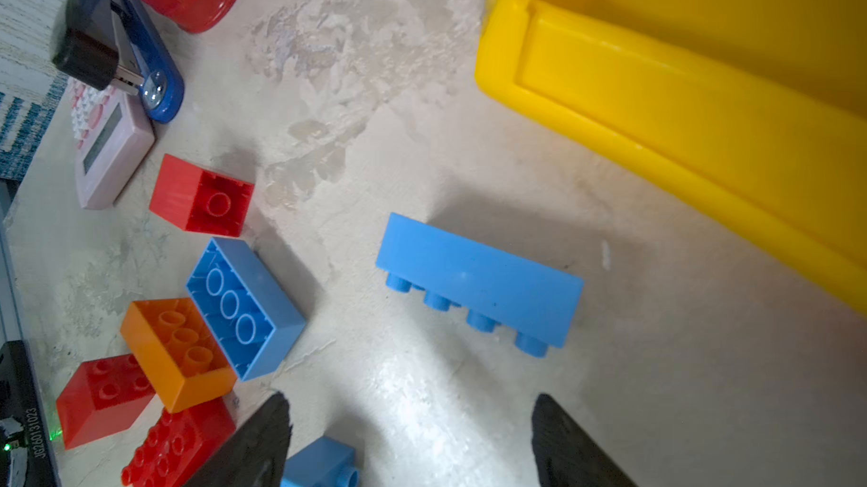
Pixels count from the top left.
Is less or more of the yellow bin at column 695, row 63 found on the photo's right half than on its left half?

More

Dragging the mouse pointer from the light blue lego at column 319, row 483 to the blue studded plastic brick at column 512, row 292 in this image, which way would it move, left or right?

Right

